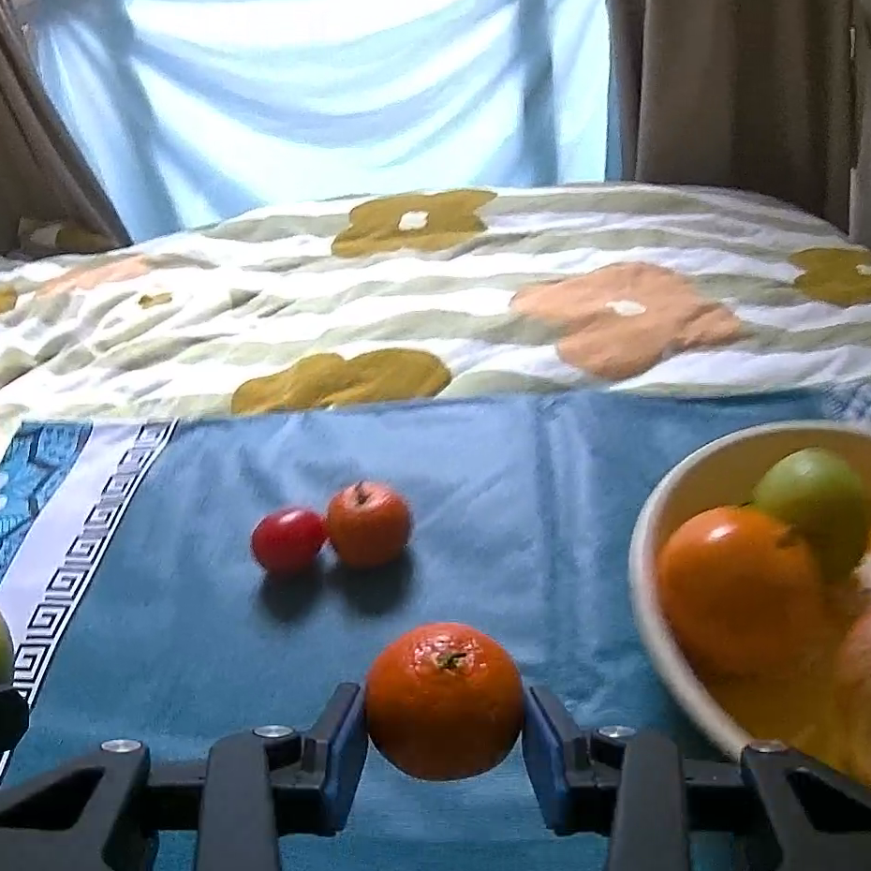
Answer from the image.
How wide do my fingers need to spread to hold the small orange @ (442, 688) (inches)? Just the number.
1.2

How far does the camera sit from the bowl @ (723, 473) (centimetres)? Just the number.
29.0

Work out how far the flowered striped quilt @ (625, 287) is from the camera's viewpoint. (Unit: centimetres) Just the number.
87.9

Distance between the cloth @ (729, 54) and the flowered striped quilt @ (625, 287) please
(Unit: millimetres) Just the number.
730

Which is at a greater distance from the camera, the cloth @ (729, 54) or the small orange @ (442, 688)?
cloth

